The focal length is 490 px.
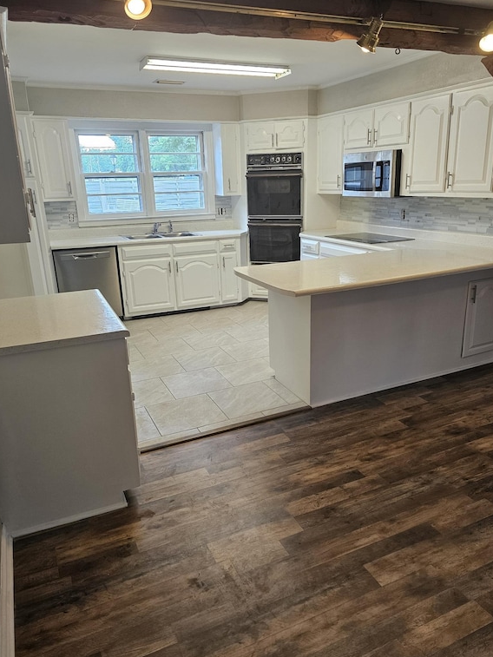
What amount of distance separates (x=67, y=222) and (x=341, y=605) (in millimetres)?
4912

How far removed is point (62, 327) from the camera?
221 cm

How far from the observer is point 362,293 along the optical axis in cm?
328

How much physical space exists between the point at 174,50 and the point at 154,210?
92.1 inches

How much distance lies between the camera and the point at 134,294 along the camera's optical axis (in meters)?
5.41

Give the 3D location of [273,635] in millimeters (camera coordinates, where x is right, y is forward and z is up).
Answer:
(95, 1671, -1062)

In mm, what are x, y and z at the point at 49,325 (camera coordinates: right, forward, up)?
(-902, 2244, 12)

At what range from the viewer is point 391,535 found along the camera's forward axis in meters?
2.11

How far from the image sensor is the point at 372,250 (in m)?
4.44

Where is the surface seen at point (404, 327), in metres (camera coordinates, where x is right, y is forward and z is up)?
(1.14, 3.51, 0.01)

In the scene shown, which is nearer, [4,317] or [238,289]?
[4,317]

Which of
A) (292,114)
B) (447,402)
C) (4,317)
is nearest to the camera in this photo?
(4,317)

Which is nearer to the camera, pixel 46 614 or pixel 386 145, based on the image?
pixel 46 614

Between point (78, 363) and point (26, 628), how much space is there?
3.27 ft

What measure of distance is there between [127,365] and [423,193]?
10.1 ft

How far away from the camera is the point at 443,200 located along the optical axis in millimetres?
4288

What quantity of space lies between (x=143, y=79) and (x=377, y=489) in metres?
4.40

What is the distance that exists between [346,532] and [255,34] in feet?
8.11

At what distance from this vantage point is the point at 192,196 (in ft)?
20.2

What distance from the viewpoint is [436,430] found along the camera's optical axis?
9.77 feet

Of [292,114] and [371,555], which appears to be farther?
[292,114]

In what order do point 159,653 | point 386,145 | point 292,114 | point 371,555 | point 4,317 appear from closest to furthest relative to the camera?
point 159,653 < point 371,555 < point 4,317 < point 386,145 < point 292,114

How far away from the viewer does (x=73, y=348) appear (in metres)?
2.09
